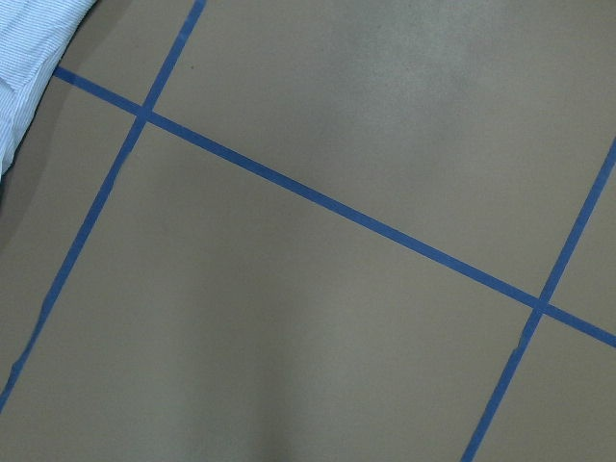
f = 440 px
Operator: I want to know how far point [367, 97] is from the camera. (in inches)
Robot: Point [367, 97] appears at a camera distance of 16.0 in.
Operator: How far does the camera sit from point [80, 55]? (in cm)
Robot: Point [80, 55] appears at a camera distance of 40.4 cm.
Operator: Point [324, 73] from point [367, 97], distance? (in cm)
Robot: Between point [324, 73] and point [367, 97], the distance is 4.4 cm.
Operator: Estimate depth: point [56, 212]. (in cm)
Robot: Point [56, 212] sits 40.1 cm from the camera.
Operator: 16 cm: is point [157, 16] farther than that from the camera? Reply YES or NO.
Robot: YES
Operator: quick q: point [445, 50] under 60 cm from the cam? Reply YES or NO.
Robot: YES
